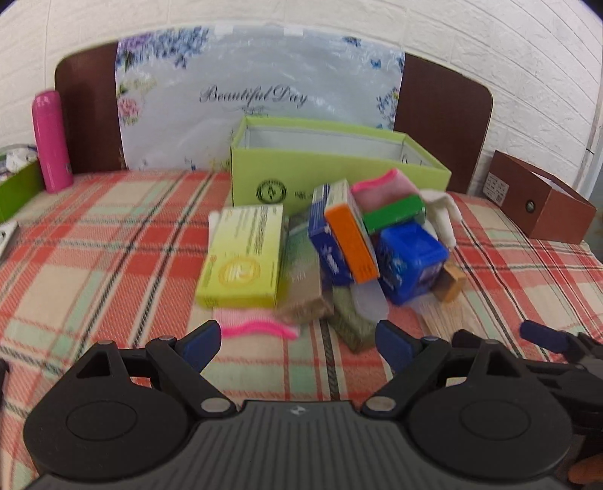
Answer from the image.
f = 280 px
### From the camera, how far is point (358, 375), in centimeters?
About 19.0 cm.

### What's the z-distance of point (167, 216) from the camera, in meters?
About 0.319 m.

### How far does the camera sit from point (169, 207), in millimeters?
About 334 mm.

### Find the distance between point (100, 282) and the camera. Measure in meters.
About 0.226 m.

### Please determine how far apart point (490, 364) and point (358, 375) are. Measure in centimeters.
About 12.7 cm.

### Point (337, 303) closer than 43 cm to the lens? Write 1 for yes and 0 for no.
1

